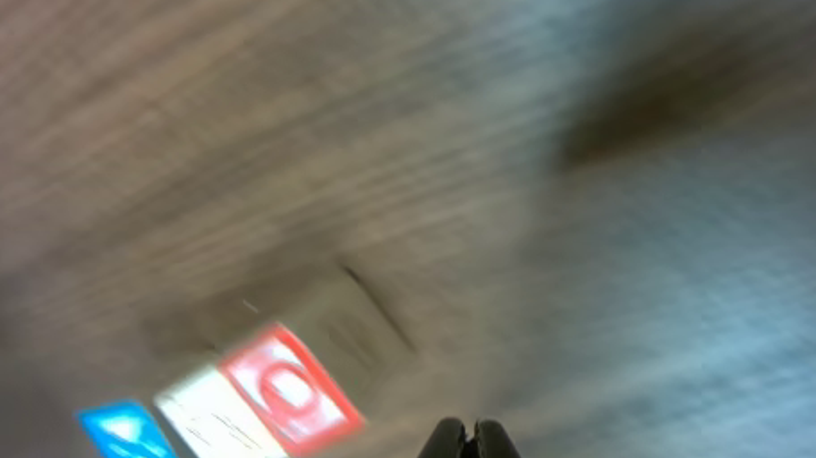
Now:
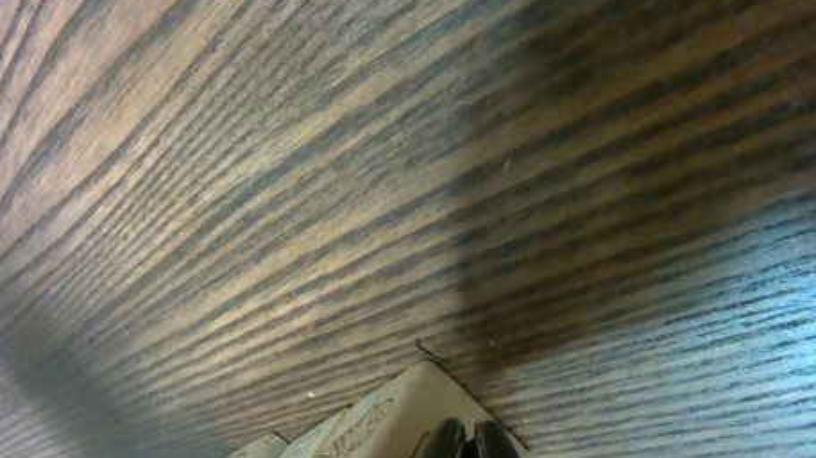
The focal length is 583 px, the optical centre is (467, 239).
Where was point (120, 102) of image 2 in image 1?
[162, 66]
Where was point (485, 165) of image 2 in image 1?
[407, 140]
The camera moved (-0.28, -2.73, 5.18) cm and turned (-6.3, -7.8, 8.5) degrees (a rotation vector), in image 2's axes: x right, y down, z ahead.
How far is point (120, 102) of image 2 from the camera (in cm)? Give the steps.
Same point in image 1: (162, 66)
Lens distortion: small
Corrected for the turn = (162, 66) rotated by (6.3, 7.8, -8.5) degrees = (223, 48)
Disparity in x = 223 - 120 = 103 px
Pixels from centre = 223 - 467 = -244 px
Depth = (focal length * move right - pixels from centre * move ahead) / disparity = (583 * (-0.28) - (-244) * 5.18) / 103 = (-163.24 - (-1263.92)) / 103 = 1100.68 / 103 = 10.7 cm
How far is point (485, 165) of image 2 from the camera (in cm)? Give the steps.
Same point in image 1: (407, 140)
Lens distortion: small
Corrected for the turn = (407, 140) rotated by (6.3, 7.8, -8.5) degrees = (467, 78)
Disparity in y = 78 - 165 = -87 px
Pixels from centre = 78 - 239 = -161 px
Depth = (focal length * move down - pixels from centre * move ahead) / disparity = (583 * (-2.73) - (-161) * 5.18) / (-87) = (-1591.59 - (-833.98)) / (-87) = -757.61 / (-87) = 8.7 cm
